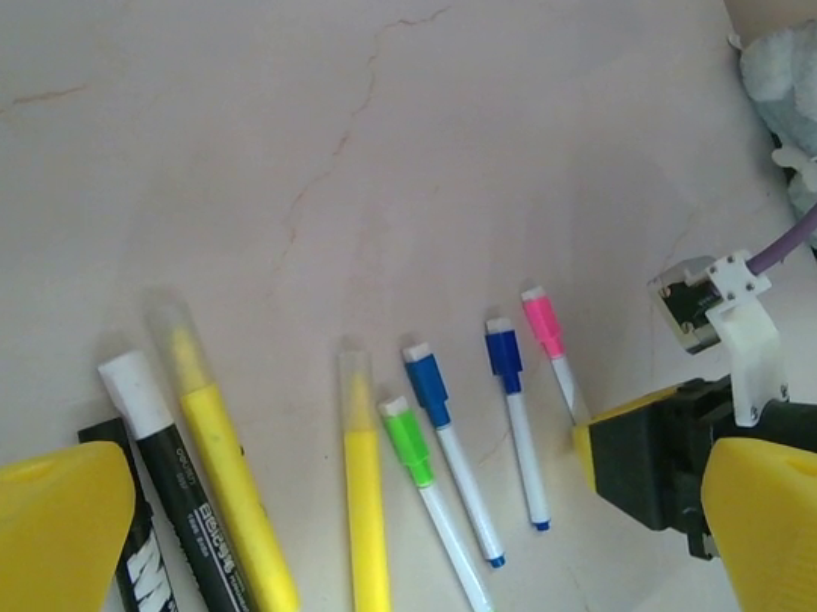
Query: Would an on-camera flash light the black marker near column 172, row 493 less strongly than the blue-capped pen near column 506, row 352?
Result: no
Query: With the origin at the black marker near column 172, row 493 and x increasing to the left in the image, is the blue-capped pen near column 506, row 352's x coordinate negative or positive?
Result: negative
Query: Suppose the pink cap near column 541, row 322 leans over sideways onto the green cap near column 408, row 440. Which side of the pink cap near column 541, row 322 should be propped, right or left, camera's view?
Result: left
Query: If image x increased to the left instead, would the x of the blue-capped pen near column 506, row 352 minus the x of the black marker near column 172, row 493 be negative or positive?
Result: negative
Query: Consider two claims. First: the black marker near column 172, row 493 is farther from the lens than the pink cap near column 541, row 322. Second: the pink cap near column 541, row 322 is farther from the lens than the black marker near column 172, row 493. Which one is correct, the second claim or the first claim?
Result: the second claim
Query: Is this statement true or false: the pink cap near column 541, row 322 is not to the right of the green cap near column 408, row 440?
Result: false
